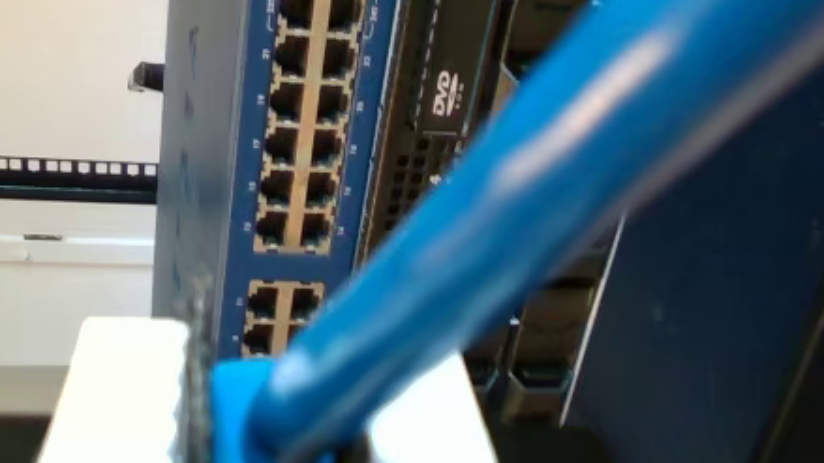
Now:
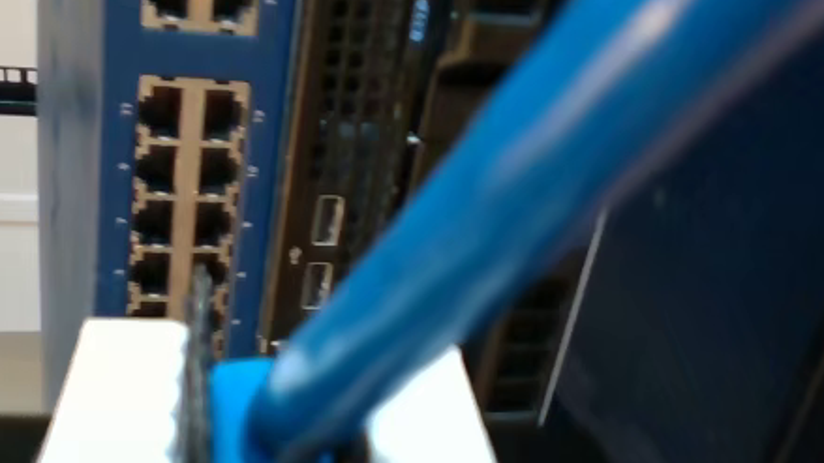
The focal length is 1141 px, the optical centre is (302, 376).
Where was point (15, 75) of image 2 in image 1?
[117, 168]
